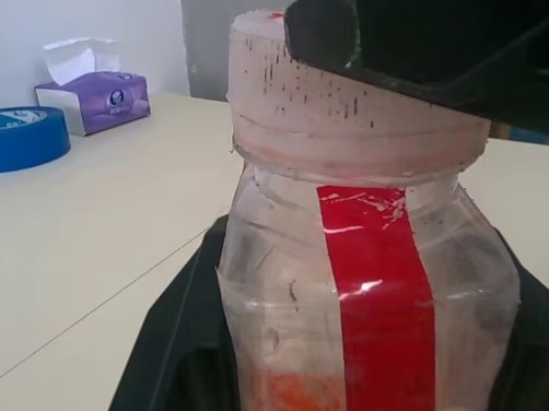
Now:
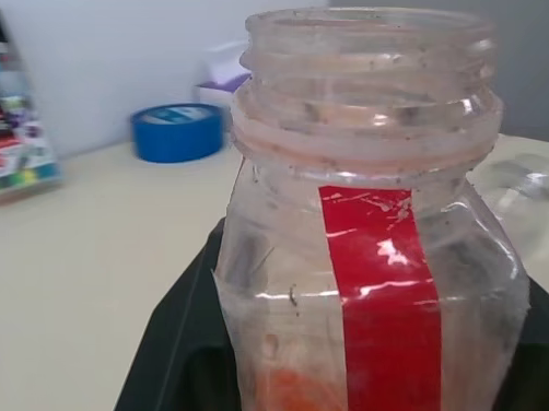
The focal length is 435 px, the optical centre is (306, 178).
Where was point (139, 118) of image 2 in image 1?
out of view
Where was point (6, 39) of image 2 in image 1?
out of view
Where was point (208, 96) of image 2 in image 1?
[48, 98]
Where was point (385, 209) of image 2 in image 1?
moved
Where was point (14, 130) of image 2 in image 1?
out of view
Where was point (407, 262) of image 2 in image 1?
moved
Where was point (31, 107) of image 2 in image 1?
out of view
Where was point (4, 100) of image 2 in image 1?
out of view
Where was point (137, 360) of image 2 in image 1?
on the gripper
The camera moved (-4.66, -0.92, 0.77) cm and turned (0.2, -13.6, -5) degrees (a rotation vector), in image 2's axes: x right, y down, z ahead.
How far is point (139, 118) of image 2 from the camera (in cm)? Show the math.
Match in image 1: out of view, so can't triangulate
Depth by eye ≈ 54.3 cm
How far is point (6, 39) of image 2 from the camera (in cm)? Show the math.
Match in image 1: out of view, so can't triangulate
Depth by eye ≈ 45.3 cm
